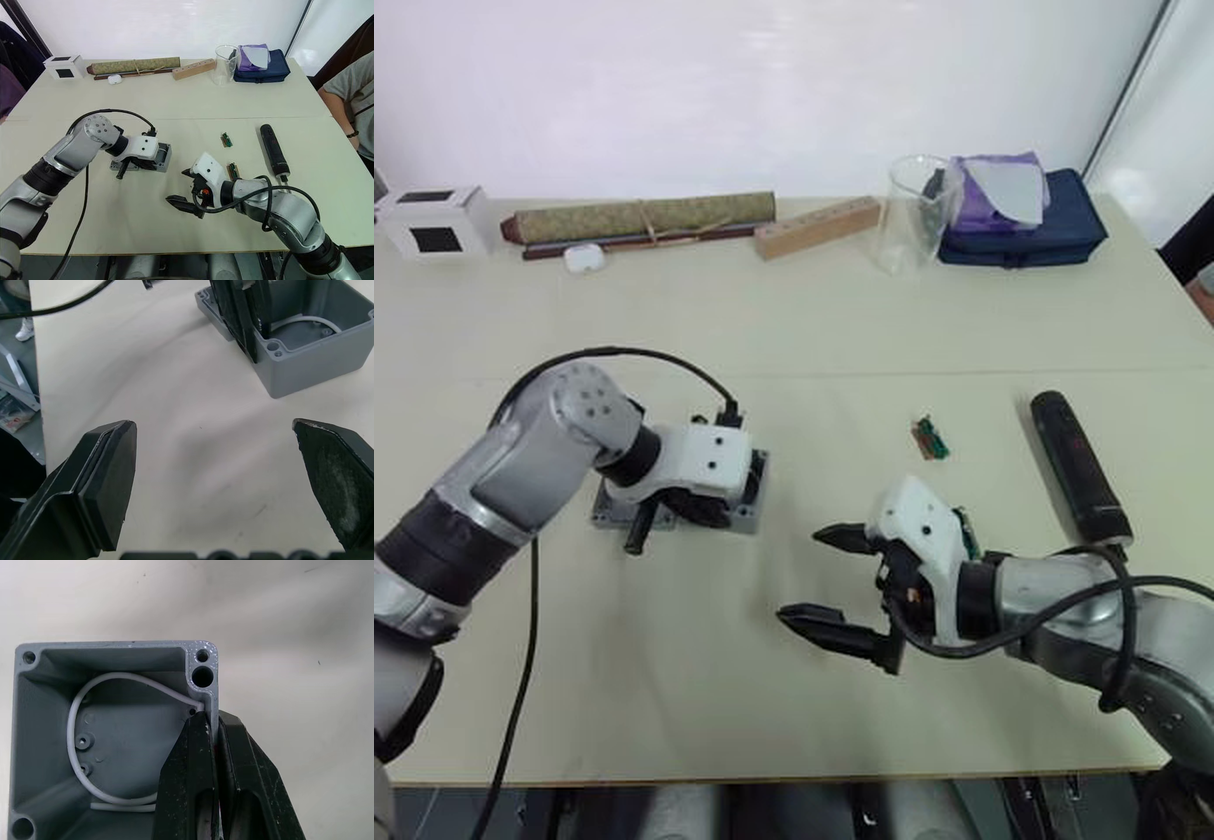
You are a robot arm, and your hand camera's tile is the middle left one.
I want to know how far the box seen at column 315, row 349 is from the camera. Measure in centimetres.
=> 13.6 centimetres.
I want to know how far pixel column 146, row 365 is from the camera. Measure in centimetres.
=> 22.5 centimetres.
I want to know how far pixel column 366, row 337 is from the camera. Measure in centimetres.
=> 13.6 centimetres.
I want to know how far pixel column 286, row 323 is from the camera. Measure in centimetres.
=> 19.7 centimetres.
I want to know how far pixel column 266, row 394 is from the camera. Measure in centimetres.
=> 17.3 centimetres.
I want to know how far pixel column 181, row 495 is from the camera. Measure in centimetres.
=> 14.8 centimetres.
